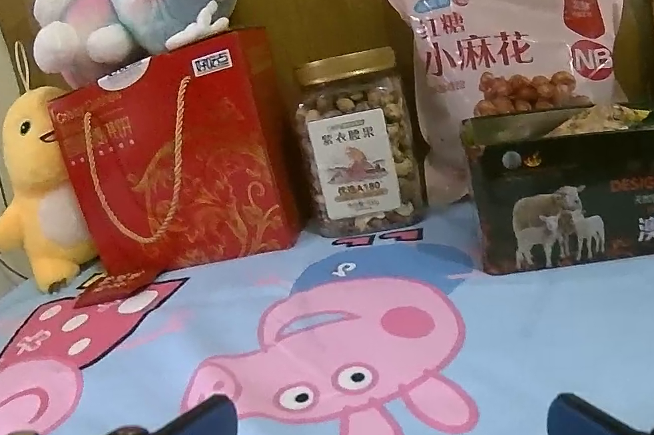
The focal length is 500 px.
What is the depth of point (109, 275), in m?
0.445
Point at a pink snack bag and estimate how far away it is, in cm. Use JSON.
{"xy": [510, 34], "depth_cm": 39.2}
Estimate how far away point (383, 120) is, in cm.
38.2
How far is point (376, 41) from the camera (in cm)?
46.0
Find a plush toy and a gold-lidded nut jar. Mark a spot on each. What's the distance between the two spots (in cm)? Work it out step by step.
Plush toy: at (40, 221), depth ~ 42.3 cm
Gold-lidded nut jar: at (354, 125), depth ~ 38.3 cm
Difference in the image plane ~ 35.0 cm
Depth difference = 42.3 - 38.3 = 4.0 cm
Total distance = sqrt(difference in the image plane**2 + depth difference**2) = sqrt(35.0**2 + 4.0**2) = 35.2 cm
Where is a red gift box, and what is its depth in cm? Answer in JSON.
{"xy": [232, 206], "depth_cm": 41.3}
